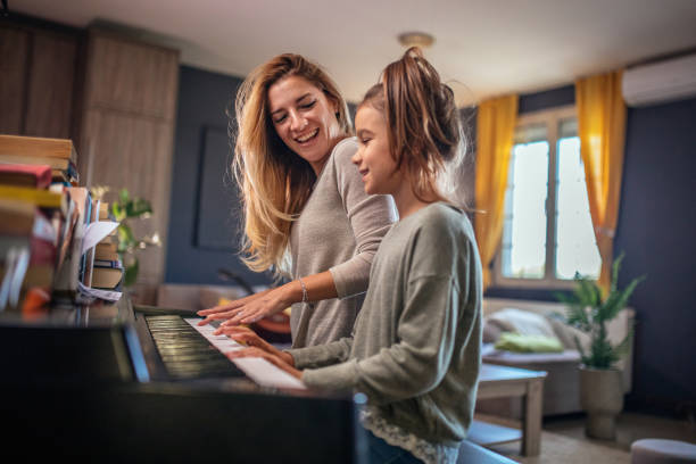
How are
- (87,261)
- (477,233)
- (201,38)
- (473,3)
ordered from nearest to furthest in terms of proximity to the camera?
(87,261) < (473,3) < (201,38) < (477,233)

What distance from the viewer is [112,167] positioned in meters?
4.74

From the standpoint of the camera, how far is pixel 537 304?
5180 mm

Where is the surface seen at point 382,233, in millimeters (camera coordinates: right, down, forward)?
(70, 3, 1178)

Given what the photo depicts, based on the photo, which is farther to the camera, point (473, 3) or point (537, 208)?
point (537, 208)

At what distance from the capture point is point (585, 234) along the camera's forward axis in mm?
5273

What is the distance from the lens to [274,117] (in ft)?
4.94

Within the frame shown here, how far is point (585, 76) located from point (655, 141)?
35.2 inches

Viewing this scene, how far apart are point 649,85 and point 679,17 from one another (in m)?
0.73

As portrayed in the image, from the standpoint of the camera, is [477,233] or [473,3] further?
[477,233]

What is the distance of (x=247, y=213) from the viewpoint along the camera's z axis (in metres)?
1.55

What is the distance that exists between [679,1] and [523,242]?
2.61 metres

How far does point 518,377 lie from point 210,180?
3.69 m

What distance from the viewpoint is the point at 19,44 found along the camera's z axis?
15.6 ft

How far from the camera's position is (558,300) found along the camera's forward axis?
5316 mm

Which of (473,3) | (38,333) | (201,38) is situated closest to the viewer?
(38,333)

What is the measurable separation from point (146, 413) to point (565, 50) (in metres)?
4.92

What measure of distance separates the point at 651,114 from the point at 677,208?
0.84 metres

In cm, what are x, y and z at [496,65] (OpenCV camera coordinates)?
(132, -148, 516)

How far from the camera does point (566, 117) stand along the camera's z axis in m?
5.56

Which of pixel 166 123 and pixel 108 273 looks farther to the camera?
pixel 166 123

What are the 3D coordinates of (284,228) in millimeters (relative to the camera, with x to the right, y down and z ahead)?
(-161, -10, 1481)

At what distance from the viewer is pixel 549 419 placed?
13.3ft
